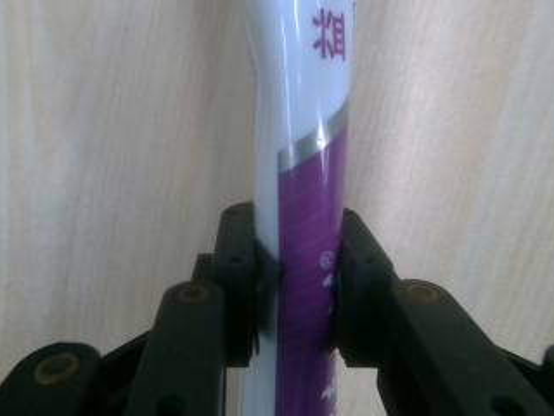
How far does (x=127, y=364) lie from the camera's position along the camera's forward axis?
64 mm

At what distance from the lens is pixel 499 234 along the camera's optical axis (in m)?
0.113

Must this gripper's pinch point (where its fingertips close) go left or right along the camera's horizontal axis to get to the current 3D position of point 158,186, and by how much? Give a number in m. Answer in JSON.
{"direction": "left", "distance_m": 0.037}

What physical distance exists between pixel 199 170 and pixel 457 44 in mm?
78

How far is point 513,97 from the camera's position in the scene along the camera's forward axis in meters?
0.105

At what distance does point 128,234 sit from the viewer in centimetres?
11.4

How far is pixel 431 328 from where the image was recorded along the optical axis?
0.063 m

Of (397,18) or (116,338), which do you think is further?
(116,338)

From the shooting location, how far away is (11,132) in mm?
107

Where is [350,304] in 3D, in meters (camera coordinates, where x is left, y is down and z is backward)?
(-0.015, 0.019, -0.077)

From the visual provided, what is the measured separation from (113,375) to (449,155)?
9.9cm

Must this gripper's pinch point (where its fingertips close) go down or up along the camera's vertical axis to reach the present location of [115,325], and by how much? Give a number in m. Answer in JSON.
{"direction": "down", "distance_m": 0.030}

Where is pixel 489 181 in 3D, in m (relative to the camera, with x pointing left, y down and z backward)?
(-0.060, -0.008, -0.110)

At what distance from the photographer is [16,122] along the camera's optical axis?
106 millimetres

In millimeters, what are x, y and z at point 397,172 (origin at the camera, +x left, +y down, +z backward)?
(-34, -10, -109)

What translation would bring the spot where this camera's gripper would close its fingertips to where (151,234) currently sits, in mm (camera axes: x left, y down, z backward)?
(40, 0, -1)

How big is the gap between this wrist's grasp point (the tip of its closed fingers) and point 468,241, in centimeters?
5.4

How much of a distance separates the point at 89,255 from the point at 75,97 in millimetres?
48

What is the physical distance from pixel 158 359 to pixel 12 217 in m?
0.091

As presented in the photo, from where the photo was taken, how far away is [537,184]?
0.110 m

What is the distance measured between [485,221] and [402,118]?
0.126 ft

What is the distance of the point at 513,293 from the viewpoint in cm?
11.7

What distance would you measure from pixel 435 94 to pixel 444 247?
0.143 ft
